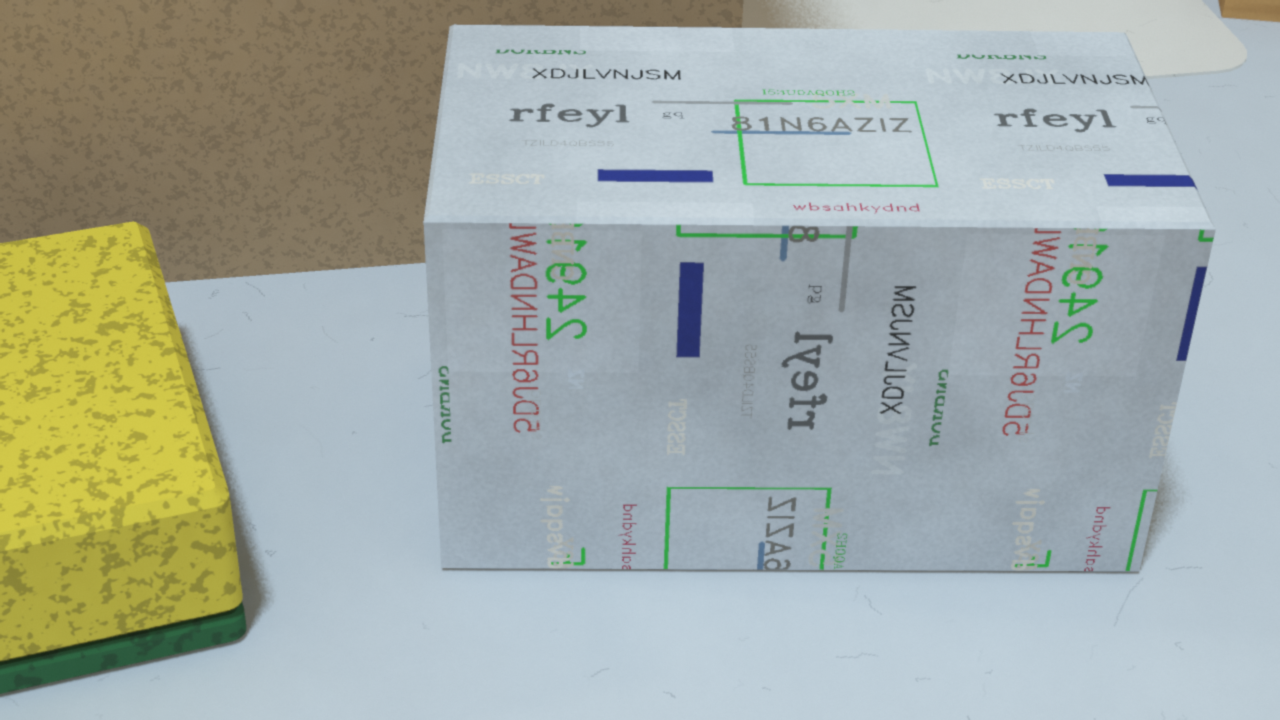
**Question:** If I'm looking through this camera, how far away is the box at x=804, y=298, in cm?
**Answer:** ~31.3 centimetres

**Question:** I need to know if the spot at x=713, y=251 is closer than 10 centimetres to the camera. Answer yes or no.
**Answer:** no

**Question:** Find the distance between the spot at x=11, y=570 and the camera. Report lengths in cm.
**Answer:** ~30.6 centimetres

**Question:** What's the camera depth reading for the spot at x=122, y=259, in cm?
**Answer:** ~36.5 centimetres

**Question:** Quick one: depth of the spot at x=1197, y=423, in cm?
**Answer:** ~38.4 centimetres

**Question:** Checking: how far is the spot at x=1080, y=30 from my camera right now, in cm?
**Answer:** ~51.5 centimetres

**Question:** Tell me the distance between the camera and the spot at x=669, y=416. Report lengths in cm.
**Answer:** ~32.7 centimetres

